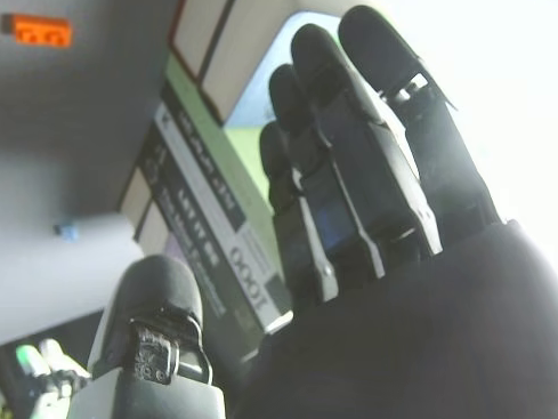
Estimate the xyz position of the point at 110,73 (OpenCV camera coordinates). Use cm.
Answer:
(-13.1, -10.6, 32.1)

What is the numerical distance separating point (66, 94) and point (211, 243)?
0.525 ft

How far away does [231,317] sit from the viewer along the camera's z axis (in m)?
0.34

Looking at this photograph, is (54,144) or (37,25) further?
(54,144)

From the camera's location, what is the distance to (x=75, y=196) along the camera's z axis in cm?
43.1

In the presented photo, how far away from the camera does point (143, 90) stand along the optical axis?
1.146ft

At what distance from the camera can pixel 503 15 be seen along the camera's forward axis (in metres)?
0.36

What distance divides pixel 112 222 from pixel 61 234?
0.06 meters

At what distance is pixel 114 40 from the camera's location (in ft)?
0.98

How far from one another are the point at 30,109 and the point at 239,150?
0.17 meters

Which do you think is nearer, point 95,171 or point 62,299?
point 95,171

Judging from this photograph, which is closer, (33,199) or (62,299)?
(33,199)

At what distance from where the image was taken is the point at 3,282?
0.51 meters

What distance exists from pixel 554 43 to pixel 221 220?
35.7cm

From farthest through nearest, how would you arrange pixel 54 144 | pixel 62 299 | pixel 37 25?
pixel 62 299
pixel 54 144
pixel 37 25

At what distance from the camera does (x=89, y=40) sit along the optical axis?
290 millimetres

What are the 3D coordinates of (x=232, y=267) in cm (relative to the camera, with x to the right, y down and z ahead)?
(-3.9, 4.9, 32.2)

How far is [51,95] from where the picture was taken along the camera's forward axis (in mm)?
315

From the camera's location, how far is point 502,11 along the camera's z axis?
1.170ft

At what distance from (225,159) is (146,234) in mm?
192

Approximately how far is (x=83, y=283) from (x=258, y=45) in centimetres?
51.9

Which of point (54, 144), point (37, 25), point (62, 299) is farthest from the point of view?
point (62, 299)

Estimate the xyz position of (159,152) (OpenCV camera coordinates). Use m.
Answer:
(-0.113, -0.054, 0.385)
